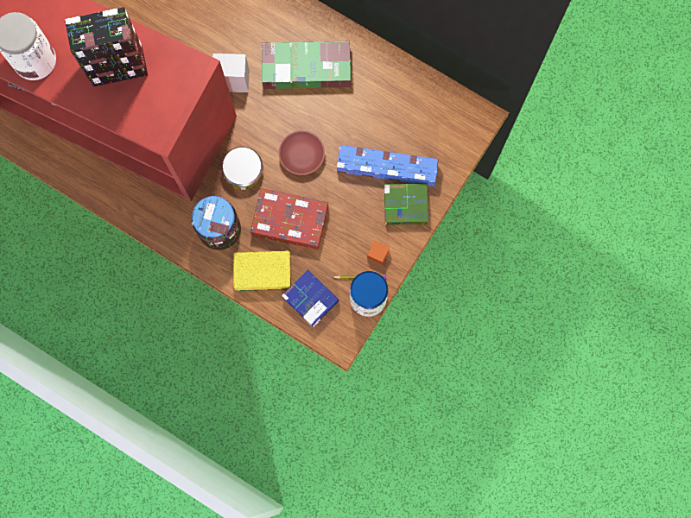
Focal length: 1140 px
The distance from the camera to the box seen at <235, 71> is 2.30 meters.
Measured point to point, the bowl seen at <301, 152> and the box seen at <235, 71> are 0.21 meters apart.
The distance from the camera to point <192, 51> is 2.07 meters.
Along the camera's viewing axis, the bowl seen at <301, 152> is 2.36 meters out.
